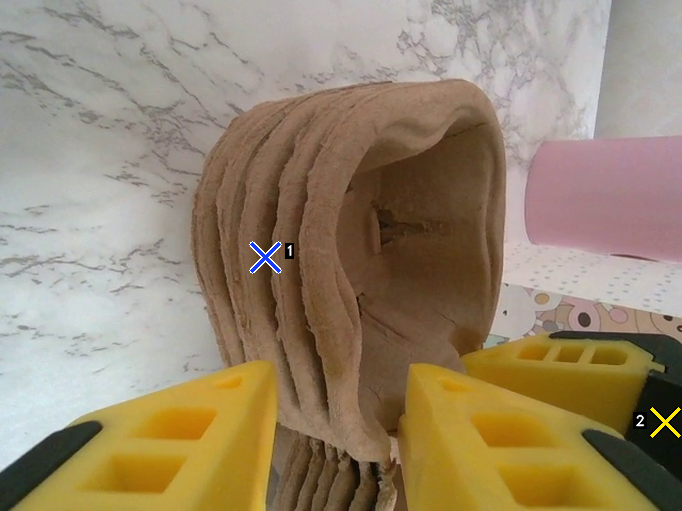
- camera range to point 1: 9.2cm
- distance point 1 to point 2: 12.0cm
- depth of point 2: 11.7cm
